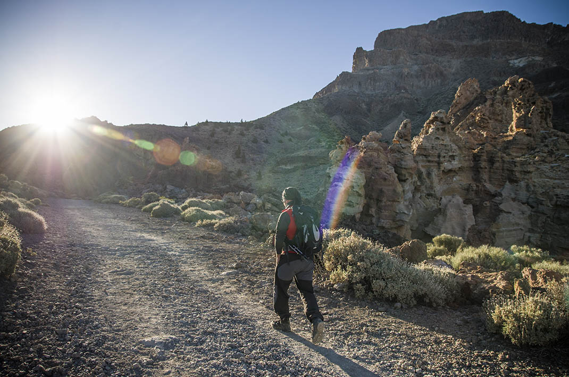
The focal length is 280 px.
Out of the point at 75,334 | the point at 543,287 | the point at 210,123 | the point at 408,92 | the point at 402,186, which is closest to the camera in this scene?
the point at 75,334

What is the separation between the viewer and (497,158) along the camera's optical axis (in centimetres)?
1686

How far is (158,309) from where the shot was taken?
4121mm

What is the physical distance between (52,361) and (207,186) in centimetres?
2459

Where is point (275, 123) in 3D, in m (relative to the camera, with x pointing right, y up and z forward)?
(-1.74, 12.14, 53.03)

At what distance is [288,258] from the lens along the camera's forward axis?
3.59 m

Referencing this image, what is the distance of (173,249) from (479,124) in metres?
21.7

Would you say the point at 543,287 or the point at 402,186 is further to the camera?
the point at 402,186

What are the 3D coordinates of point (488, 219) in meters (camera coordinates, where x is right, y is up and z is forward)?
(11.70, -1.76, 16.22)

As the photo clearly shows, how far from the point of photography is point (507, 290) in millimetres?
4621

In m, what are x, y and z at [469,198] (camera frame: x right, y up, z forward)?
(11.10, -0.61, 16.98)

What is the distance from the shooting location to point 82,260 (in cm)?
599

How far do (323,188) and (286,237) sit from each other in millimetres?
11415

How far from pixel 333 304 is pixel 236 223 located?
666cm

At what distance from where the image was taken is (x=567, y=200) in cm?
1534

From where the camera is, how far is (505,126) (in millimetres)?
20797

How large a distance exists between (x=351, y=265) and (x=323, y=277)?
2.23ft

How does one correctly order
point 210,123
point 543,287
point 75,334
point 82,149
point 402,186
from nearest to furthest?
point 75,334
point 543,287
point 402,186
point 82,149
point 210,123

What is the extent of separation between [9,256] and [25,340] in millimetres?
2087

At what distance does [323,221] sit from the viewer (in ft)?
42.1

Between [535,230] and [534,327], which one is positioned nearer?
[534,327]

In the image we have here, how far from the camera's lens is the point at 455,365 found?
3154 mm

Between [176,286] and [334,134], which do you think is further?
[334,134]
